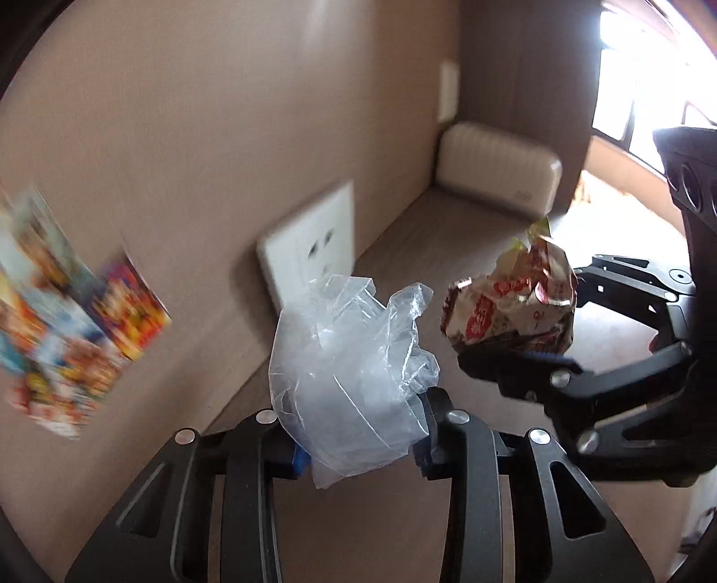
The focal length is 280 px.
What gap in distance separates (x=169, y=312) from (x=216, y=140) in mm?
74

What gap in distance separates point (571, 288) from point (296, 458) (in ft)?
0.396

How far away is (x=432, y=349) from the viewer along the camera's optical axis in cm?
18.6

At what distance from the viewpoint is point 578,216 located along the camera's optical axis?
1.117 ft

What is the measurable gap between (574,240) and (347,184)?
32.5cm

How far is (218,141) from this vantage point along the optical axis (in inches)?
3.40

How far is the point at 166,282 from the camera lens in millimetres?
92

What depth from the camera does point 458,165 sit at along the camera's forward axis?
0.313 m

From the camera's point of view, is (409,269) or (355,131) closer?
(355,131)

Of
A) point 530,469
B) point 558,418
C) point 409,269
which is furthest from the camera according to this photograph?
point 409,269

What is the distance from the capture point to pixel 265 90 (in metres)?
0.091

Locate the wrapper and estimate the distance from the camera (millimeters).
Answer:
(515, 301), 100 millimeters

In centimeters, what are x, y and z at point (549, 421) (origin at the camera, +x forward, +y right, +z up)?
(14.0, 12.9, -8.2)

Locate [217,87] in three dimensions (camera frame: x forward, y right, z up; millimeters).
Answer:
(71, -54, 82)

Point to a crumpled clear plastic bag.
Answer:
(345,359)

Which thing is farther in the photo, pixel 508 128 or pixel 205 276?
pixel 508 128

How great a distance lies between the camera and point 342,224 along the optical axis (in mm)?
185

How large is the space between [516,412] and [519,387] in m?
0.087

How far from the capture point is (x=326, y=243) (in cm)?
17.4
